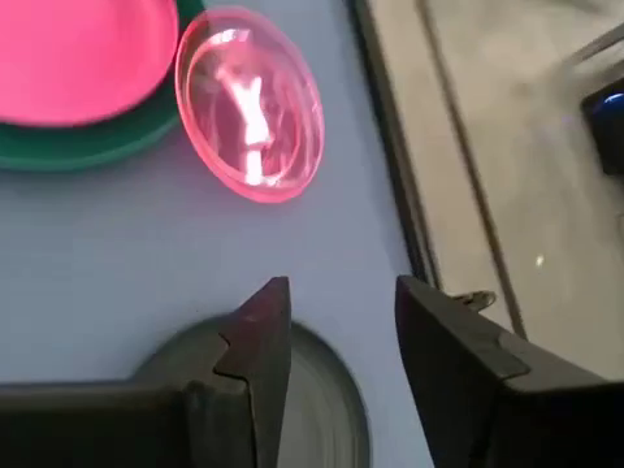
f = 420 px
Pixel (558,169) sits 83 in from the camera.
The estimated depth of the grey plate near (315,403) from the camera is 13 in.
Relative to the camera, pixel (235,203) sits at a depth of 14 in.
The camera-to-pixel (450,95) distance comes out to 73 in.
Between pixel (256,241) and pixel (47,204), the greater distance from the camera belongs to pixel (256,241).
